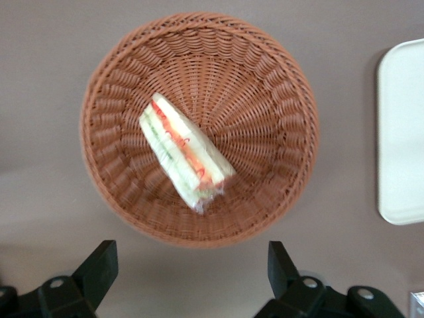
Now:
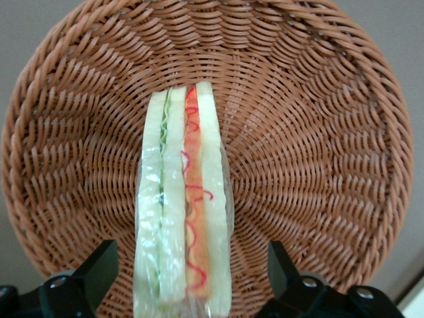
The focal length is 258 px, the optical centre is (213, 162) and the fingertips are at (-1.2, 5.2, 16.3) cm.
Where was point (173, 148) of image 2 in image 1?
[161, 133]
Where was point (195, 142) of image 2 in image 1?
[167, 123]
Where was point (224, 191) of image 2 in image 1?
[194, 134]
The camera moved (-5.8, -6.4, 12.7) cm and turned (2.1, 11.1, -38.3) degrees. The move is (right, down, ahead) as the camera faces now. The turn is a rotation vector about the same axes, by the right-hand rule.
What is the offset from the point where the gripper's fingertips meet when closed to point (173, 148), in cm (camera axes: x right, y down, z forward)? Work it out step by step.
In image 1: (161, 133)
Lens distortion: small
With the camera's turn undone = (161, 133) rotated by (-2.1, -11.1, 38.3) degrees = (139, 97)
Disparity in y = 97 - 148 = -51 px
Pixels from centre = 97 - 162 = -65 px
Depth = (focal length × move down - pixels from centre × move ahead) / disparity = (258 × (-6.4) - (-65) × 12.7) / (-51) = (-1651.2 - (-825.5)) / (-51) = -825.7 / (-51) = 16.2 cm
Right of the camera = (x - centre x) × depth / focal length = (173 - 213) × 16.2 / 258 = -2.5 cm
Down from the camera = (y - centre y) × depth / focal length = (148 - 162) × 16.2 / 258 = -0.9 cm
Offset = (right, down, depth) - fingertips = (-2.5, -0.9, 16.2) - (-1.2, 5.2, 16.3) = (-1.3, -6.1, -0.1) cm
Would the fingertips close on that exact spot? no
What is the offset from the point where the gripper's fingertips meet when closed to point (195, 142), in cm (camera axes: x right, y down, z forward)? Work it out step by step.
In image 1: (167, 123)
Lens distortion: small
With the camera's turn undone = (167, 123) rotated by (-2.1, -11.1, 38.3) degrees = (150, 93)
Disparity in y = 93 - 142 = -49 px
Pixels from centre = 93 - 162 = -69 px
Depth = (focal length × move down - pixels from centre × move ahead) / disparity = (258 × (-6.4) - (-69) × 12.7) / (-49) = (-1651.2 - (-876.3)) / (-49) = -774.9 / (-49) = 15.8 cm
Right of the camera = (x - centre x) × depth / focal length = (195 - 213) × 15.8 / 258 = -1.1 cm
Down from the camera = (y - centre y) × depth / focal length = (142 - 162) × 15.8 / 258 = -1.2 cm
Offset = (right, down, depth) - fingertips = (-1.1, -1.2, 15.8) - (-1.2, 5.2, 16.3) = (0.1, -6.4, -0.5) cm
Would the fingertips close on that exact spot? no
